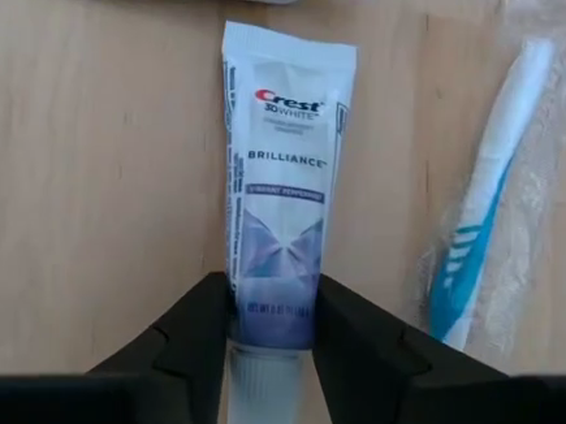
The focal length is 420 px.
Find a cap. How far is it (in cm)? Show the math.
Position in the image: (266, 373)
Edges: (230, 393), (300, 395)
Apparent size = sqrt((300 - 230)**2 + (395 - 393)**2) = 70 px
True size ~ 1.7 cm
Distance = focal length * true size / apparent size = 420 * 1.7 / 70 = 10.2 cm
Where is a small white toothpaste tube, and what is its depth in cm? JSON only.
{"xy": [288, 74], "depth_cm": 10.4}
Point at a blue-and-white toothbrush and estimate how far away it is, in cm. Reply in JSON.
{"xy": [456, 284], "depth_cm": 11.4}
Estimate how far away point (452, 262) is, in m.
0.116
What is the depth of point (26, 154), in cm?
10.7
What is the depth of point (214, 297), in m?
0.090
